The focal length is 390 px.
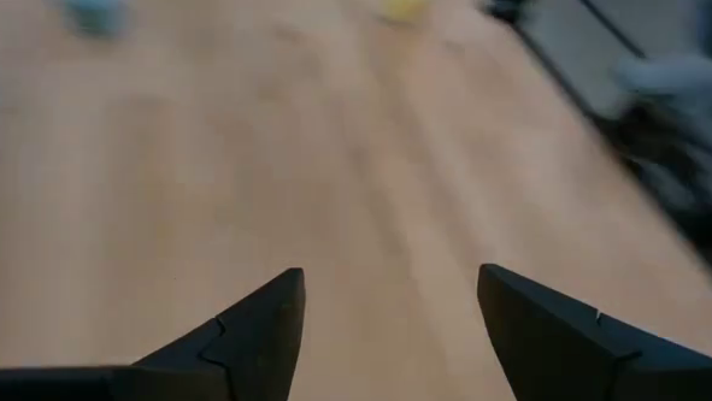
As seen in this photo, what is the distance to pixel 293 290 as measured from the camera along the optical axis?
0.09 metres

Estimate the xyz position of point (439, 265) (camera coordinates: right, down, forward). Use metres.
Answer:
(0.058, 0.046, 0.272)

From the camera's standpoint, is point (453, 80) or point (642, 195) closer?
point (642, 195)

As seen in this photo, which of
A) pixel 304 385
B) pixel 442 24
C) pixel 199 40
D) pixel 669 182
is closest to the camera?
pixel 304 385

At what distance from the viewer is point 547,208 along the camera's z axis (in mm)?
313

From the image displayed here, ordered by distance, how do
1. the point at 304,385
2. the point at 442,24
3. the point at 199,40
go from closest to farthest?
the point at 304,385 → the point at 199,40 → the point at 442,24

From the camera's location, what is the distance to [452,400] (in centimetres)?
22.3

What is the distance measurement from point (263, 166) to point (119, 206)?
10.3 cm

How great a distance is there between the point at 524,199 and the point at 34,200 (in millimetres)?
360

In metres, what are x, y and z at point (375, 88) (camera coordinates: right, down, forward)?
(0.018, -0.105, 0.369)

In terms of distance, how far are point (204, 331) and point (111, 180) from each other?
0.26 m

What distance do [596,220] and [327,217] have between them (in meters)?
0.22

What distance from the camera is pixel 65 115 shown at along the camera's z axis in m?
0.31

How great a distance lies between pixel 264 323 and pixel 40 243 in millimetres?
254

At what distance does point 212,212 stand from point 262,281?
0.211ft

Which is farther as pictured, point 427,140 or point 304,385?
point 427,140

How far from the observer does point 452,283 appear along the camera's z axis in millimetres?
266

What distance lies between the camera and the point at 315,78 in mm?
366

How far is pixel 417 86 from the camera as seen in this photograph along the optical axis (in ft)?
1.24

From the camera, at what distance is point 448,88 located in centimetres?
38.2

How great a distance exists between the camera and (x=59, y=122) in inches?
11.87

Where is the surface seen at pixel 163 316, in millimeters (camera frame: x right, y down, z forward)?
(-116, 69, 230)

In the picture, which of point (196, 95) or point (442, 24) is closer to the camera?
point (196, 95)
